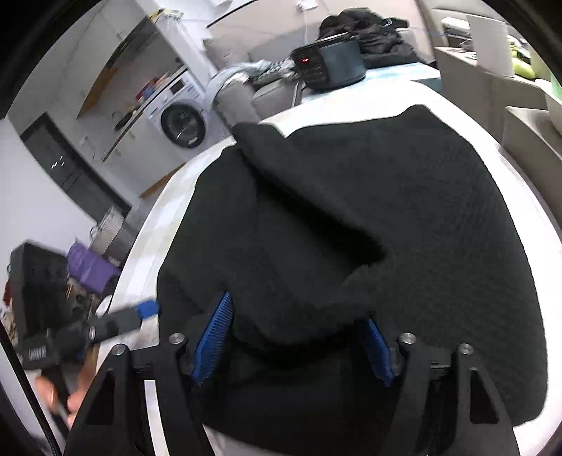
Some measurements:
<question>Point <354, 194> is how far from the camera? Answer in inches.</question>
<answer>Roughly 7.9 in from the viewpoint.</answer>
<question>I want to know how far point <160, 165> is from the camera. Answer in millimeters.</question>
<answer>Somewhere near 2372 mm.</answer>
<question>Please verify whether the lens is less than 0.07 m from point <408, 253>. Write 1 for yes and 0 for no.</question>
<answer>0</answer>
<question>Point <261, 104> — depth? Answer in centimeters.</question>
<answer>About 139.5 cm from the camera.</answer>
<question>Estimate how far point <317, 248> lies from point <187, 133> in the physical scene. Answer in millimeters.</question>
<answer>Close to 2346 mm.</answer>
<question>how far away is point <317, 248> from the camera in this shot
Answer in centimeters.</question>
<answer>17.9 cm or so.</answer>
